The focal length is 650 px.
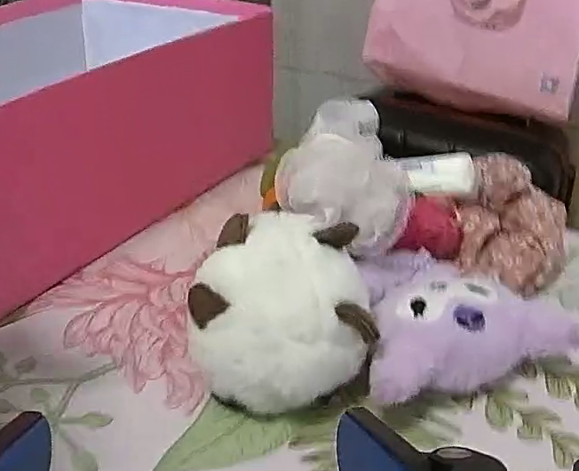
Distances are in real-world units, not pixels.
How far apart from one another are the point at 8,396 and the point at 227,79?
9.75 inches

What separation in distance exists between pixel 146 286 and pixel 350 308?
0.139m

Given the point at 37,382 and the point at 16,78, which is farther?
the point at 16,78

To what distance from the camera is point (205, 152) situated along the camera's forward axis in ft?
1.404

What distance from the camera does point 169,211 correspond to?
16.31 inches

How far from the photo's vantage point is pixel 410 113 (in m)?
0.952

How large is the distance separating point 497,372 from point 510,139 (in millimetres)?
681

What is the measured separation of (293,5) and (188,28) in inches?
27.64

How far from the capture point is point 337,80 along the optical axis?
1169 millimetres

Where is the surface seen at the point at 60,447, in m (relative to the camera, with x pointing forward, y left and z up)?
(0.248, 0.092, -0.086)

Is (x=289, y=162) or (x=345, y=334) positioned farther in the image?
(x=289, y=162)

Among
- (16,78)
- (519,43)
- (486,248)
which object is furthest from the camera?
(519,43)

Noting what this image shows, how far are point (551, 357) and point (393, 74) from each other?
2.336ft

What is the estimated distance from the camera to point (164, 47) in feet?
1.182

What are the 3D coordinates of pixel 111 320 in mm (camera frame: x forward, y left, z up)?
(322, 89, -42)

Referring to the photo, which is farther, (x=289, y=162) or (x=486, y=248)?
(x=486, y=248)

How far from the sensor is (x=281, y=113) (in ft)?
4.111

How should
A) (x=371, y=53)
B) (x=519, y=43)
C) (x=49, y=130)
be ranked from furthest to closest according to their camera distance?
(x=371, y=53)
(x=519, y=43)
(x=49, y=130)

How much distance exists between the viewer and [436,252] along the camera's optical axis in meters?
0.344

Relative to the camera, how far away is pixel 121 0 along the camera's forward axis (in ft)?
1.694

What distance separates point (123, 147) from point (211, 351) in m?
0.152

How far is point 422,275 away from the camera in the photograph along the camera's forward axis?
1.012 ft

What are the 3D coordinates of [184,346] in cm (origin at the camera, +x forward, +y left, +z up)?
(30.9, 5.0, -5.2)
